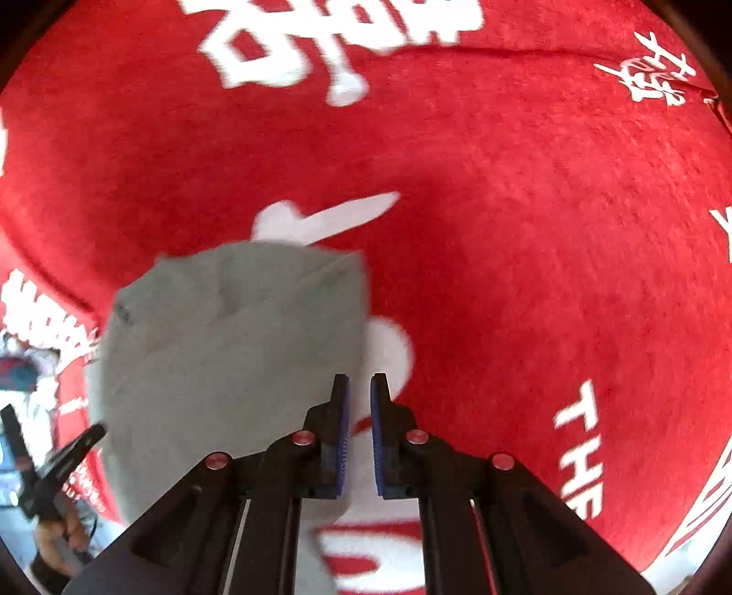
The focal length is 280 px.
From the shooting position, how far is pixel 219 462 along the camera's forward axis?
2.52 inches

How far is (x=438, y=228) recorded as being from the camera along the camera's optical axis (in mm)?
187

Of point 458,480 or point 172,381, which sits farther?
point 172,381

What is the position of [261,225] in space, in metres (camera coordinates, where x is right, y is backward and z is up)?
(-0.088, -0.229, 0.073)

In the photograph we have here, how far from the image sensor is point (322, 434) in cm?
8.3

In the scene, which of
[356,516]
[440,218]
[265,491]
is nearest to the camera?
[265,491]

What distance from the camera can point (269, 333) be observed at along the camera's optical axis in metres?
0.172

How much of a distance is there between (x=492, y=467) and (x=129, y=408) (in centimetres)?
29.1

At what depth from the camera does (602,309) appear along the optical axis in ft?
0.487

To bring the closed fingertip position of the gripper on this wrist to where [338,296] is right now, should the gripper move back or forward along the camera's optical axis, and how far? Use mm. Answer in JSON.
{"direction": "forward", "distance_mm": 41}

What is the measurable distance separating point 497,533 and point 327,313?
14.3 cm

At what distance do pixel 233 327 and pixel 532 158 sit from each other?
0.268 metres

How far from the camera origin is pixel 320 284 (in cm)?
17.2

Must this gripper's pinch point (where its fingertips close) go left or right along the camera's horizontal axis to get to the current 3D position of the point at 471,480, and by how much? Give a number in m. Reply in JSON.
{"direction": "right", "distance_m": 0.028}

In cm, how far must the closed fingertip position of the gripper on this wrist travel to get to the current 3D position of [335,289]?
6.6

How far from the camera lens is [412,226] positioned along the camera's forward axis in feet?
0.632

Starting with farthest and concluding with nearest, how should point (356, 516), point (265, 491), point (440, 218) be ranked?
point (440, 218), point (356, 516), point (265, 491)

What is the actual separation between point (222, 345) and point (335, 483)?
0.478 ft

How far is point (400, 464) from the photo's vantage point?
70 millimetres

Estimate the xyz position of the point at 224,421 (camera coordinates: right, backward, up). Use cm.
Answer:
(-9.2, -16.4, -7.6)

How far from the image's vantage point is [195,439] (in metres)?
0.166

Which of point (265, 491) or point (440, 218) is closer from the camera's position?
point (265, 491)

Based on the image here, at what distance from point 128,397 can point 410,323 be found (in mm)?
267

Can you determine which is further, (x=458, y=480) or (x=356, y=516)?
(x=356, y=516)

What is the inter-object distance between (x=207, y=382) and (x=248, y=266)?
8.9 cm

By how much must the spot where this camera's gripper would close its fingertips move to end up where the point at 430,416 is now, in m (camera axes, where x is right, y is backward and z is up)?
(0.044, -0.037, -0.032)

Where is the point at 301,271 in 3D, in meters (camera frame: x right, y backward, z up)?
(-0.038, -0.179, 0.024)
